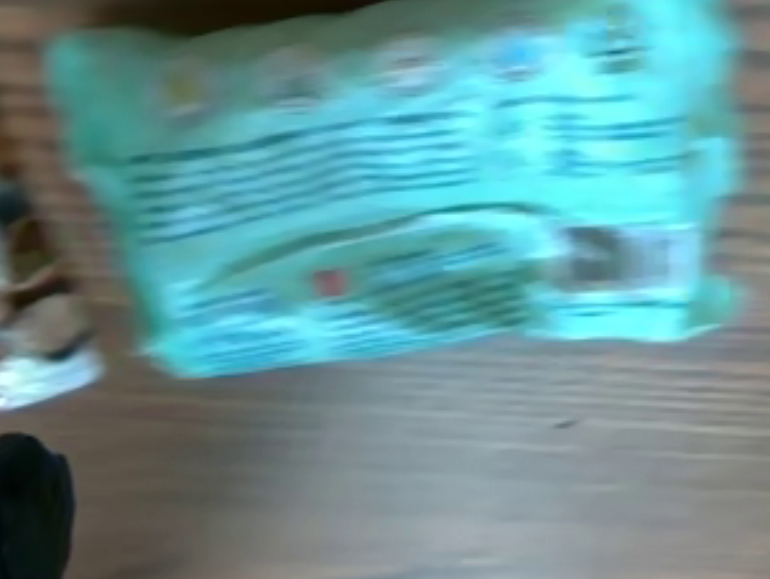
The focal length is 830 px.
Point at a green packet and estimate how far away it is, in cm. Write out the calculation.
Position in the image: (419, 174)
Endpoints: (110, 223), (737, 136)
Apparent size = √((737 - 110)² + (223 - 136)²) = 633 px
Real size ≈ 11.9 cm
Depth = focal length × real size / apparent size = 830 × 11.9 / 633 = 15.6 cm
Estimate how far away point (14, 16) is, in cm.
16.6
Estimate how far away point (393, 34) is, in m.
0.141
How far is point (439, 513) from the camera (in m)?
0.231
